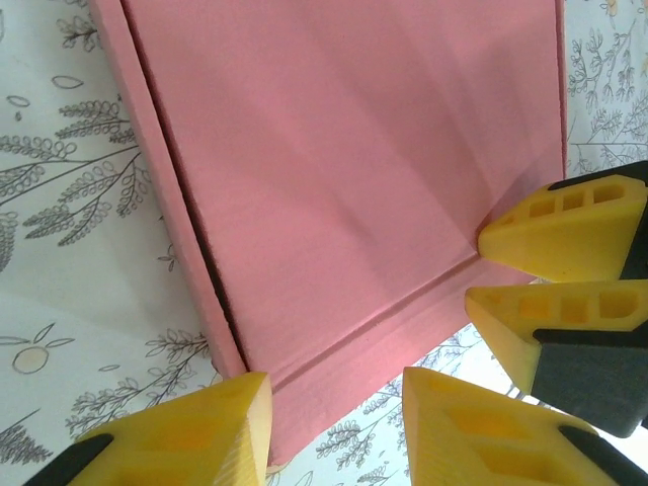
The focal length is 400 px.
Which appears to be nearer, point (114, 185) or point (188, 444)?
point (188, 444)

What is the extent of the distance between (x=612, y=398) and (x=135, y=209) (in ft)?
0.54

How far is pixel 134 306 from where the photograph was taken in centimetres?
12.9

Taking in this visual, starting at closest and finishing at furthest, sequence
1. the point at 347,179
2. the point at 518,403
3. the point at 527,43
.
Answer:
the point at 518,403
the point at 347,179
the point at 527,43

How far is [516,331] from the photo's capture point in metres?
0.13

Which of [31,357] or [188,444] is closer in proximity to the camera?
[188,444]

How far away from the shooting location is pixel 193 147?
0.10 metres

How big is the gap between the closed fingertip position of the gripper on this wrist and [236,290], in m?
0.04

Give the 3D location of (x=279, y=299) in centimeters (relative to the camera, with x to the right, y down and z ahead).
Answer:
(-1.5, 1.7, 12.4)

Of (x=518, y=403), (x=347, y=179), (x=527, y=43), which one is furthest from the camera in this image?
(x=527, y=43)

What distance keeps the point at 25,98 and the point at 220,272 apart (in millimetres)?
70

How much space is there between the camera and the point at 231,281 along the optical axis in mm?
114

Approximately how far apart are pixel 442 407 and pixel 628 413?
9.8 centimetres

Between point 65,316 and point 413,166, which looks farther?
point 413,166

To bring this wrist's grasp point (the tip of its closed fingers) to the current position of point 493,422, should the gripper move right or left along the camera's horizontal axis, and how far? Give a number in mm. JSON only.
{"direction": "right", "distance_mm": 29}

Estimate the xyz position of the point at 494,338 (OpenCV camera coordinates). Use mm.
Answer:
(62, 35, 146)

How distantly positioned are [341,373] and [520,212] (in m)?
0.11

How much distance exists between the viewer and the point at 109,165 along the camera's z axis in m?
0.12

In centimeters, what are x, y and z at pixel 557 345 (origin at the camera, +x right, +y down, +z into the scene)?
(7.1, 3.1, 12.0)

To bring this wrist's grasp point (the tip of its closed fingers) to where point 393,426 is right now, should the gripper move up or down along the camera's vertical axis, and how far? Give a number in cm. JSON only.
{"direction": "down", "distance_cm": 6.4}

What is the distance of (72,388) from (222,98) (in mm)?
101

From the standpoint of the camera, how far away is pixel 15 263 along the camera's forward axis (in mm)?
110

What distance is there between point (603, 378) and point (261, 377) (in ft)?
0.35

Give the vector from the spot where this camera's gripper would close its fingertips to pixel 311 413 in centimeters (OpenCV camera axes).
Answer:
(-0.7, 2.4, 4.1)

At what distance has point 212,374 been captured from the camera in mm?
148

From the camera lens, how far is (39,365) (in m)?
0.12

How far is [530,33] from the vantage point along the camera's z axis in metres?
0.19
